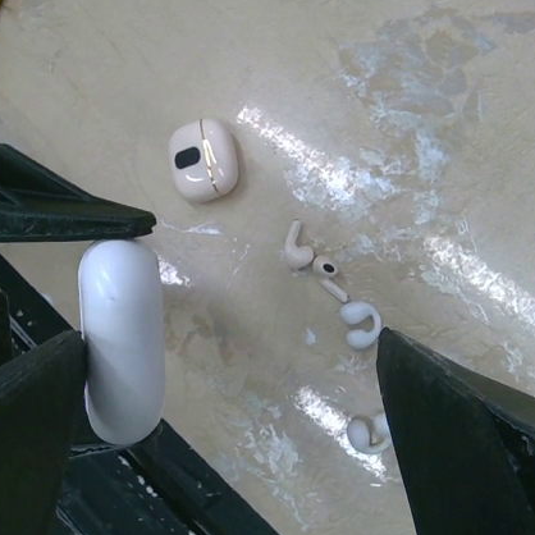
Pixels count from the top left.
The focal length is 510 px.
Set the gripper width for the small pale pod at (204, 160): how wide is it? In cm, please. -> 4.3
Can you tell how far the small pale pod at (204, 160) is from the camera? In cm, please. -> 32.2
